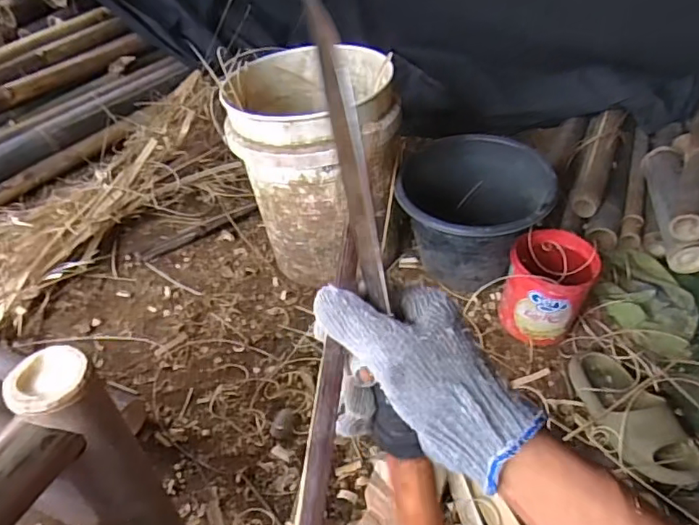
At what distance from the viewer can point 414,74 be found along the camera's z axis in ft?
4.93

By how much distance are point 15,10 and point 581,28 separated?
1.63 m

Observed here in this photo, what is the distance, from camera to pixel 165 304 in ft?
3.59

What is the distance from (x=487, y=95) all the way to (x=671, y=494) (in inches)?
41.31

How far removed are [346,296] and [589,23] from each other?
1.23 metres

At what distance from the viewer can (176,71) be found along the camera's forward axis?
1495 millimetres

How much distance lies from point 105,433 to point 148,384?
471 millimetres

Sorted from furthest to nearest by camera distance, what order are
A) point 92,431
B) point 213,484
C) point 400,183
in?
point 400,183, point 213,484, point 92,431

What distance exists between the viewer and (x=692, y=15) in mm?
1180

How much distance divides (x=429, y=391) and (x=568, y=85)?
1255mm

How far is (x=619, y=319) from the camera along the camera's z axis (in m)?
0.97

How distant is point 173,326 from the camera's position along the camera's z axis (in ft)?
3.44

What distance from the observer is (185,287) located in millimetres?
1125

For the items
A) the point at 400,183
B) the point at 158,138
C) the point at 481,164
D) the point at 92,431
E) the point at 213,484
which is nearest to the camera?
the point at 92,431

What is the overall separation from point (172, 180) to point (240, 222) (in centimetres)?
18.1

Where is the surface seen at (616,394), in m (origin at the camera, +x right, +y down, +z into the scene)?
(0.418, 0.206, 0.841)

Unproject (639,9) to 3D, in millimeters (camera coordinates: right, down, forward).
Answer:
(646, -563, 1217)

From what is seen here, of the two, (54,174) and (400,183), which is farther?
(54,174)

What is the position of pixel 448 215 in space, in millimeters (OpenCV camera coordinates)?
(205, -98, 1136)

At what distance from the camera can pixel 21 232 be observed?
1.13 metres

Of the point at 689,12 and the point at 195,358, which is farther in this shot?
the point at 689,12

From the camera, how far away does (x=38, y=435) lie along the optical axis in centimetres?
45.1

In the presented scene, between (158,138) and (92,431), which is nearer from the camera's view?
(92,431)
